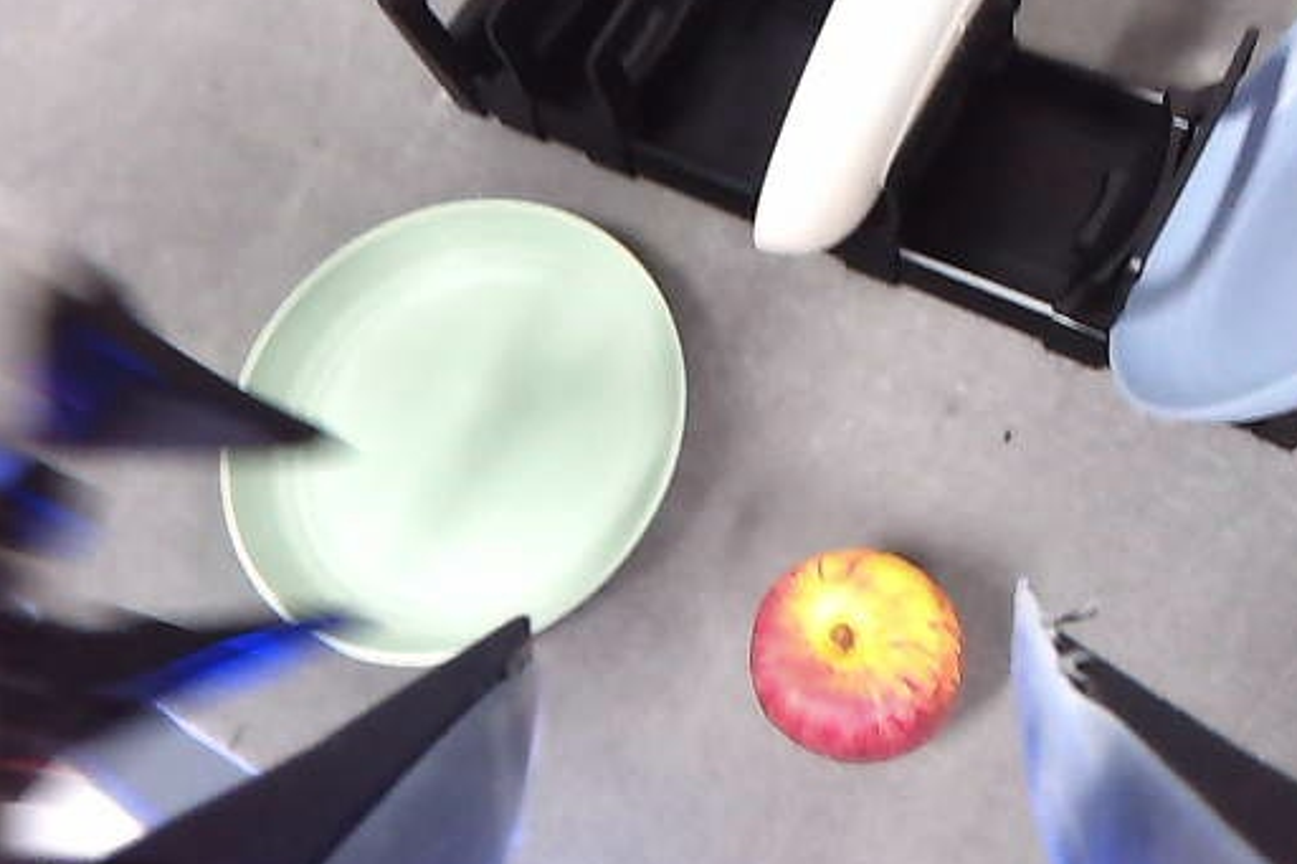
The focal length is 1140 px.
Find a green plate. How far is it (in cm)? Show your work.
Location: (464, 419)
Endpoints: (221, 498), (681, 359)
Apparent span = √((681 − 221)² + (498 − 359)²) = 481 px
True span ≈ 19.7 cm
Depth = focal length × true span ÷ apparent span = 1140 × 19.7 ÷ 481 = 46.7 cm
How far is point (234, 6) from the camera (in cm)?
58.9
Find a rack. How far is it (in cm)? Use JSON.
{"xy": [718, 77], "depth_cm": 51.7}
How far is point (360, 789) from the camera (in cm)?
9.3
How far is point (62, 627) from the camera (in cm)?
29.9
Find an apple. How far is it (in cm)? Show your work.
Location: (860, 649)
Endpoints: (857, 548), (857, 761)
Apparent span = 761 − 548 = 213 px
True span ≈ 6.8 cm
Depth = focal length × true span ÷ apparent span = 1140 × 6.8 ÷ 213 = 36.4 cm
